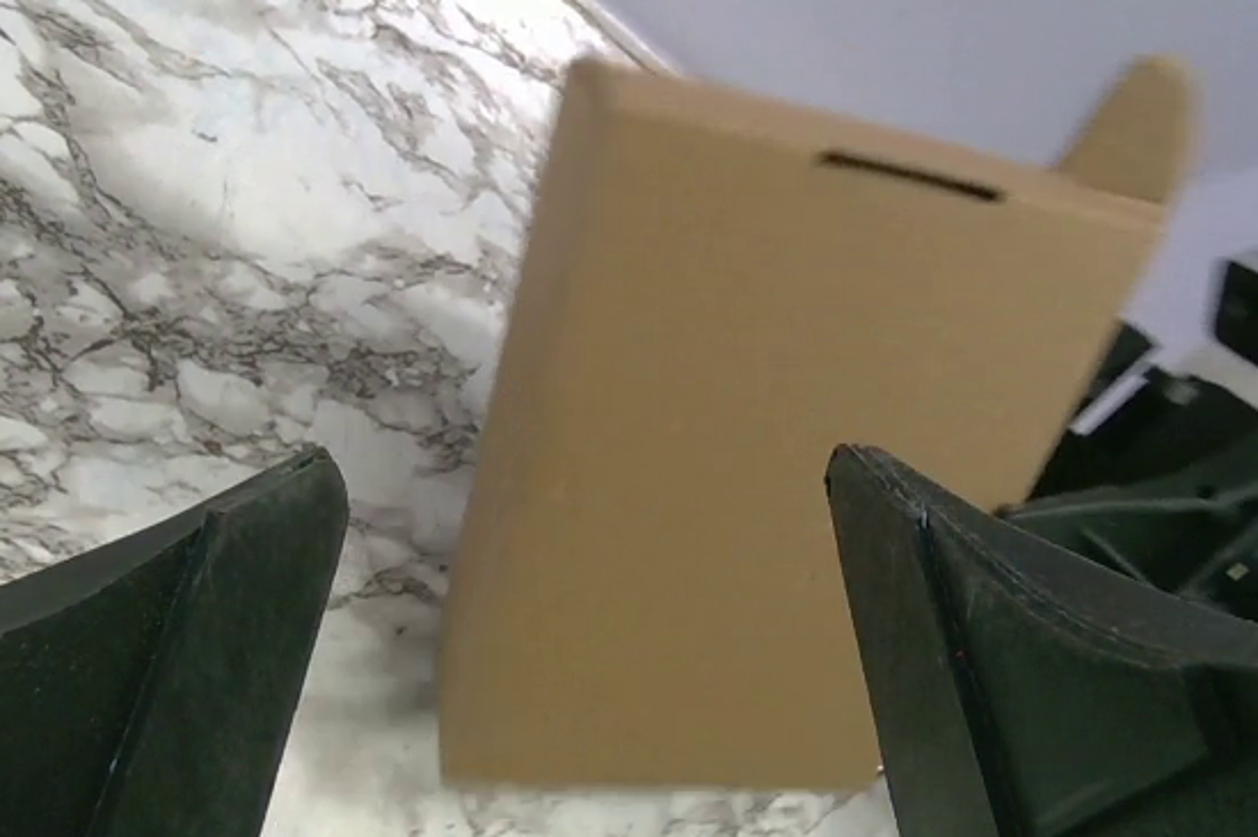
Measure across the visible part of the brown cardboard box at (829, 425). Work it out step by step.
Actual size: about 19.2 cm
Edges: (504, 351), (1037, 473)
Size in pixels = sqrt((1037 - 504)^2 + (473 - 351)^2) = 547 px
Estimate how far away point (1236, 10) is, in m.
0.662
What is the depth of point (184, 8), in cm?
36.9
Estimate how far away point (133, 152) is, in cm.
33.8
